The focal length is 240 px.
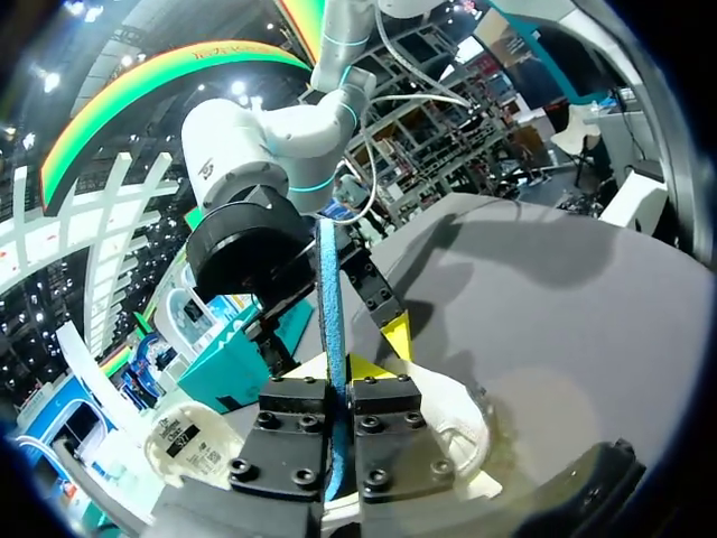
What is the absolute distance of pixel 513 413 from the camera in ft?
0.412

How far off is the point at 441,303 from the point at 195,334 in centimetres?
582.6

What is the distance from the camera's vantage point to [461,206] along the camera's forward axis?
24.21 inches

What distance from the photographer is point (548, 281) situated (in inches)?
7.83

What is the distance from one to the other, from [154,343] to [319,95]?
245.65 inches

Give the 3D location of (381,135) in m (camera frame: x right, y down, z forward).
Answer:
(0.291, -1.255, 1.978)

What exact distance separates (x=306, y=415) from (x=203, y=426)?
110mm

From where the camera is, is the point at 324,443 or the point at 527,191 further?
the point at 527,191

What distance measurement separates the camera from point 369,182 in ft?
7.398

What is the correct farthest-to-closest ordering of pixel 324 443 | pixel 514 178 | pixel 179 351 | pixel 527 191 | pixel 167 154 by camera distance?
pixel 179 351 > pixel 167 154 > pixel 514 178 > pixel 527 191 > pixel 324 443

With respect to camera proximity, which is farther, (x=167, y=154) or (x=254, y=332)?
(x=167, y=154)

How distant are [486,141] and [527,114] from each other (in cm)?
322.9

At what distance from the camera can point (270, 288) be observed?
0.631 ft

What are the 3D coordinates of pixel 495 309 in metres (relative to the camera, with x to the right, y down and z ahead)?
(0.169, 0.049, 0.237)

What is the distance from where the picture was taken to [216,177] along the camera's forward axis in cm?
17.7

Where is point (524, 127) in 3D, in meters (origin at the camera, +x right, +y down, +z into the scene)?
(2.151, -1.741, 1.935)

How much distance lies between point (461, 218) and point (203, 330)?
591.3 centimetres

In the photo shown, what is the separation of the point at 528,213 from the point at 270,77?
5615 mm

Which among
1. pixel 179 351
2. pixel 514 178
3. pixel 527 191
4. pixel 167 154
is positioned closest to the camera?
pixel 527 191

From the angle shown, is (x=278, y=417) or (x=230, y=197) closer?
(x=278, y=417)

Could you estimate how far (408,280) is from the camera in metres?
0.470

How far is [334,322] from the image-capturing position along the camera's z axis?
93mm

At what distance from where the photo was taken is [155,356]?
4.052 meters
